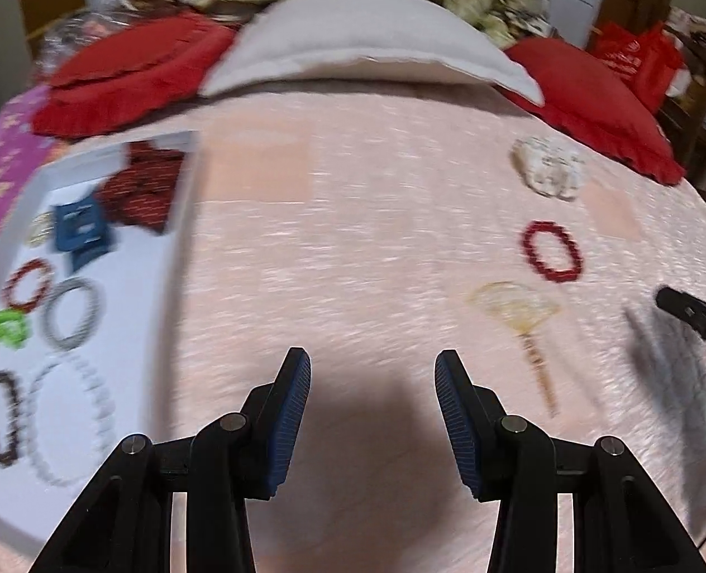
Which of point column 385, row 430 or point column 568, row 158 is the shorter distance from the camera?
point column 385, row 430
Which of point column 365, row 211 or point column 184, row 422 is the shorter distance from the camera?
point column 184, row 422
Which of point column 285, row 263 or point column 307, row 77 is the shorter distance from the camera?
point column 285, row 263
